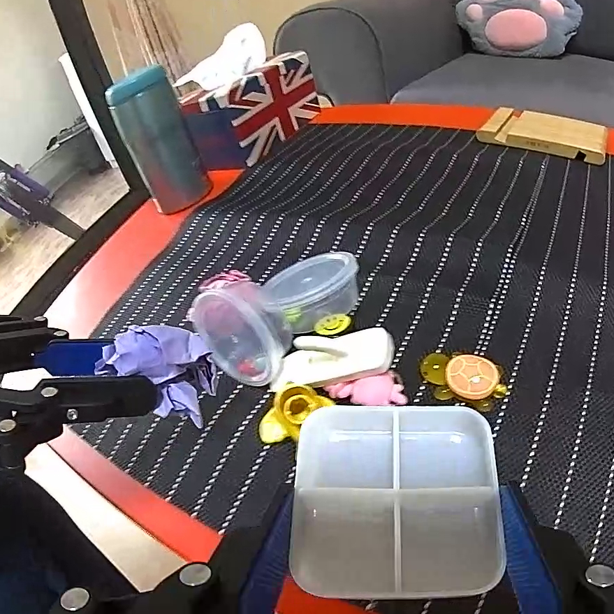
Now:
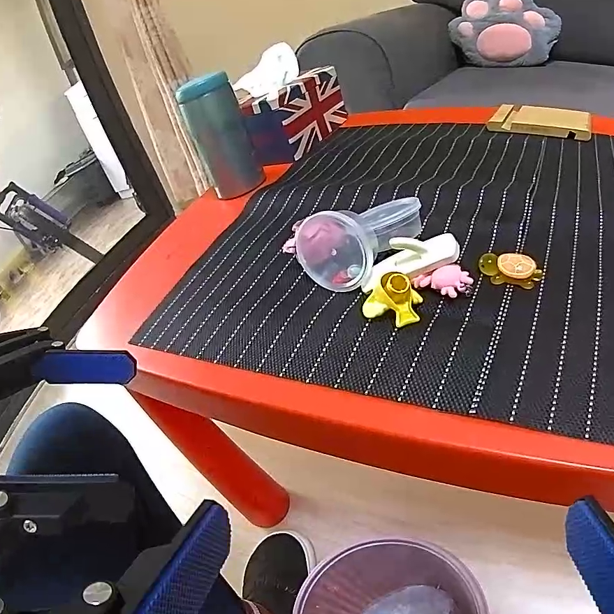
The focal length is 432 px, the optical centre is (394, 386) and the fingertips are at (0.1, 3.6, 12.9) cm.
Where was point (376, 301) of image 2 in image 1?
[275, 423]
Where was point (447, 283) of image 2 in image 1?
[372, 401]
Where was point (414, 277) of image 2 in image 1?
[330, 386]
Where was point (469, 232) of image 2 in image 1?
[420, 309]
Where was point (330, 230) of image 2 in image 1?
[227, 312]
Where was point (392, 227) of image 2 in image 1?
[318, 304]
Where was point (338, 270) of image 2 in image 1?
[244, 357]
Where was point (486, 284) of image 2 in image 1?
[428, 400]
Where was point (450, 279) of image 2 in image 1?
[376, 396]
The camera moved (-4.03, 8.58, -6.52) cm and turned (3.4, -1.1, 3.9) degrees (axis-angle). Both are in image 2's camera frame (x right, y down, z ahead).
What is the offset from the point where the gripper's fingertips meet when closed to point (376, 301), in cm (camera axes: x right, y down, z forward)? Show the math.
In image 1: (275, 423)
Lens distortion: small
With the camera's turn undone = (275, 423) rotated by (-3.4, 1.1, -3.9) degrees = (287, 456)
Parallax in y = 456 - 301 = 155 px
Pixels from centre = 456 - 386 = 70 px
Depth = (focal length · move down - pixels from centre · move ahead) / parallax = (432 · 8.58 - 70 · (-6.52)) / 155 = (3706.56 - (-456.4)) / 155 = 4162.96 / 155 = 26.9 cm
Right of the camera = (x - centre x) · depth / focal length = (376 - 394) · 26.9 / 432 = -1.1 cm
Down from the camera = (y - centre y) · depth / focal length = (301 - 386) · 26.9 / 432 = -5.3 cm
Offset = (right, down, depth) - fingertips = (-1.1, -5.3, 26.9) - (0.1, 3.6, 12.9) = (-1.2, -8.9, 14.0) cm
Between the fingers? no
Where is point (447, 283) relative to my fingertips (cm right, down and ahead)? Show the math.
In image 1: (372, 401)
Lens distortion: small
With the camera's turn undone = (372, 401) rotated by (-3.4, 1.1, -3.9) degrees = (382, 428)
Parallax in y = 428 - 283 = 145 px
Pixels from centre = 428 - 386 = 42 px
Depth = (focal length · move down - pixels from centre · move ahead) / parallax = (432 · 8.58 - 42 · (-6.52)) / 145 = (3706.56 - (-273.84)) / 145 = 3980.4 / 145 = 27.5 cm
Right of the camera ≈ 3.5 cm
Down from the camera ≈ -6.7 cm
Offset = (right, down, depth) - fingertips = (3.5, -6.7, 27.5) - (0.1, 3.6, 12.9) = (3.4, -10.3, 14.6) cm
Between the fingers? no
